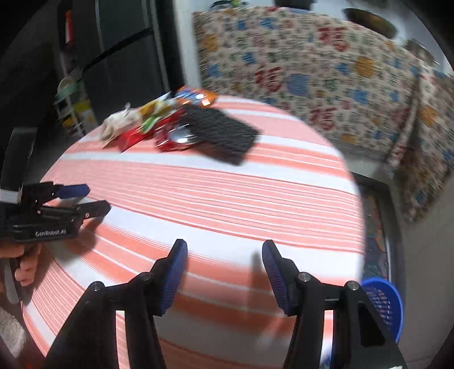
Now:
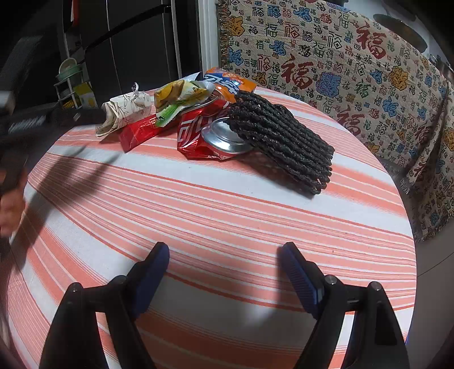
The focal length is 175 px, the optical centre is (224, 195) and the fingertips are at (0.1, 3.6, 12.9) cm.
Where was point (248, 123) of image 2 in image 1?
[193, 123]
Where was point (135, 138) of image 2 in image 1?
[128, 142]
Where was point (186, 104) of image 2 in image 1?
[159, 116]
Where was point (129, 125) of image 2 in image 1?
[123, 134]
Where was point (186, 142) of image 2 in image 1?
[161, 141]
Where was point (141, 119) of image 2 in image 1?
[131, 129]
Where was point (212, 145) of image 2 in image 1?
[175, 141]
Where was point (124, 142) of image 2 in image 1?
[120, 145]
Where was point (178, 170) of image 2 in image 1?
[154, 158]
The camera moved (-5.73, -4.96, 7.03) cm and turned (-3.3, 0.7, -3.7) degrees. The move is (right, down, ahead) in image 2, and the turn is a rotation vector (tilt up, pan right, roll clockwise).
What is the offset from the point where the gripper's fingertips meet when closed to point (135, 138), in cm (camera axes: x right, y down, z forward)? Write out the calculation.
Match in image 1: (128, 142)
Lens distortion: too large to triangulate
Depth ≈ 18.7 cm
Right of the camera ≈ -11.0 cm
Down from the camera ≈ -7.0 cm
Offset = (right, down, depth) − fingertips = (-11.0, -7.0, 18.7) − (0.1, 3.6, 12.9) = (-11.1, -10.6, 5.8) cm
Would closing now pinch that exact spot? no
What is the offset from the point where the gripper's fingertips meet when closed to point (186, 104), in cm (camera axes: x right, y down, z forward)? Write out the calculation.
Match in image 1: (159, 116)
Lens distortion: too large to triangulate
Depth ≈ 18.0 cm
Right of the camera ≈ -4.5 cm
Down from the camera ≈ -10.6 cm
Offset = (right, down, depth) − fingertips = (-4.5, -10.6, 18.0) − (0.1, 3.6, 12.9) = (-4.6, -14.2, 5.1) cm
Would closing now pinch that exact spot? no
